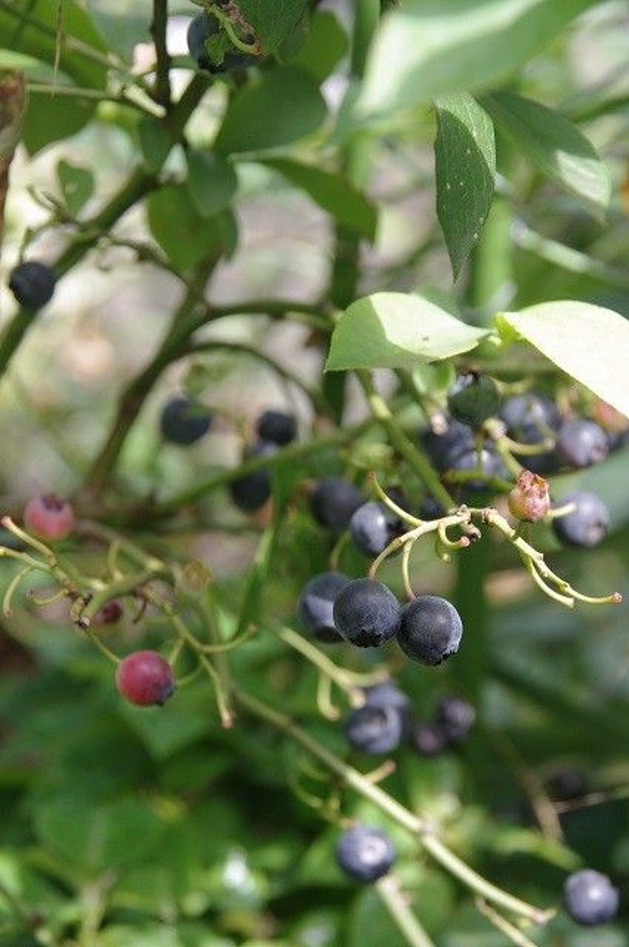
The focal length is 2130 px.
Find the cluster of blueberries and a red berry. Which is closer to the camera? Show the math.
Cluster of blueberries: pixel (527, 432), depth ~ 45.3 cm
Red berry: pixel (145, 678), depth ~ 39.7 cm
Comparison: 39.7 < 45.3
Answer: red berry
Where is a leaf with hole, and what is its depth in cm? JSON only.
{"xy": [463, 172], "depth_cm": 35.4}
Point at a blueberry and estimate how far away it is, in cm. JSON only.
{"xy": [321, 605], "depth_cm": 41.9}
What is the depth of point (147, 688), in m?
0.398
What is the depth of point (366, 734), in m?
0.469
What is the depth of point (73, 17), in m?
0.430
